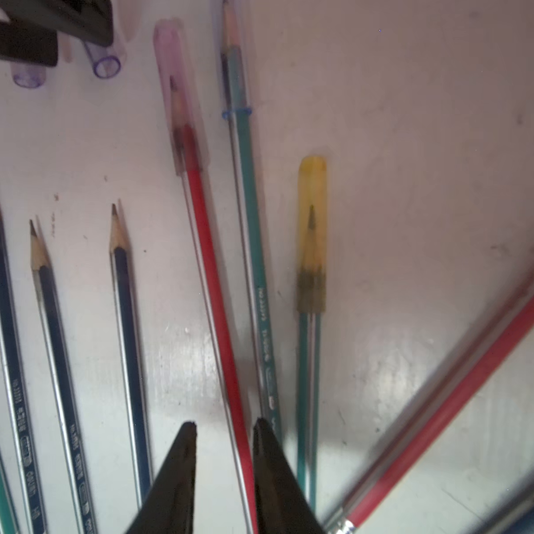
So is the dark pencil at (43, 279) left of the fingers, or right of them? Use a full sentence.
The dark pencil at (43, 279) lies to the gripper's left.
Along the approach direction, how far is the dark pencil at (43, 279) past the fingertips? Use a full sentence.
Projected onto the approach axis, the distance from the fingertips to the dark pencil at (43, 279) comes to 0.055 meters.
Up or down from the gripper's aim in the wrist cam: how far to the dark pencil at (43, 279)? Use a full sentence.
Measured in the wrist cam image, the dark pencil at (43, 279)'s vertical distance from the end effector's aim line is 0.023 meters up.
